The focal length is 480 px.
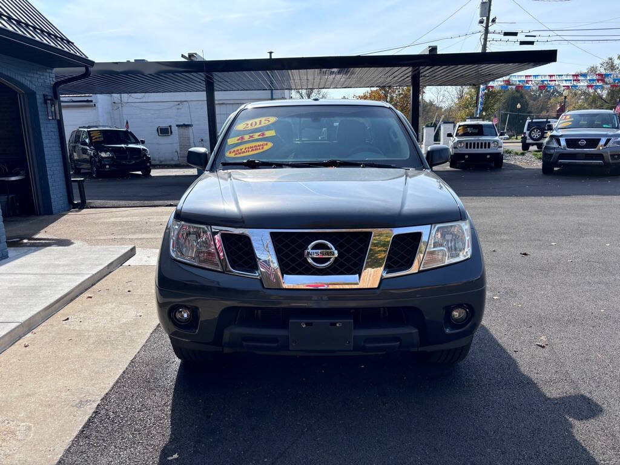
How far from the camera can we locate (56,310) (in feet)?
14.2

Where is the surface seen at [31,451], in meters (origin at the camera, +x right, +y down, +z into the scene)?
(-1.39, 1.10, 2.42)

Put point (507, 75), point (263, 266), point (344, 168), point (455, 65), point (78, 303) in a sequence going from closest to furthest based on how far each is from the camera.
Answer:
point (263, 266), point (344, 168), point (78, 303), point (455, 65), point (507, 75)

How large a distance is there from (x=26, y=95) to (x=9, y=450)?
8512 millimetres

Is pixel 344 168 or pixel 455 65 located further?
pixel 455 65

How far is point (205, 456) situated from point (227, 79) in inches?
662

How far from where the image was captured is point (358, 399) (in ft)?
9.39

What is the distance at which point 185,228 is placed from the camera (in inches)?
105

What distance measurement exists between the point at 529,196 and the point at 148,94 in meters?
22.3

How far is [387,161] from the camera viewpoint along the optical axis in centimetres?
372

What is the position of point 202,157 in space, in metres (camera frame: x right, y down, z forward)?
(-0.93, -0.65, 4.18)

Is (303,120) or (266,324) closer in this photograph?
(266,324)

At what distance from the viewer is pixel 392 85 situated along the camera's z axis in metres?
22.5

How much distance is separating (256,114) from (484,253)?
11.9 feet

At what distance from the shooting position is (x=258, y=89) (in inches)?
904

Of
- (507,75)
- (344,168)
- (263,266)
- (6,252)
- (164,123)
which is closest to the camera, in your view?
(263,266)

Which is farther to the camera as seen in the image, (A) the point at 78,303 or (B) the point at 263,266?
(A) the point at 78,303

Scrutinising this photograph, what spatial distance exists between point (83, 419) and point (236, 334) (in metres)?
1.03

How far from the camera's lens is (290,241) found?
2.49m

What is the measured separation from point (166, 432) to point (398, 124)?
9.70 ft

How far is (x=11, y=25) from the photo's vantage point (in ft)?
21.6

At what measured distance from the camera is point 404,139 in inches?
157

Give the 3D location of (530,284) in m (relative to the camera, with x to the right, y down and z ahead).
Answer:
(2.27, 0.53, 4.99)
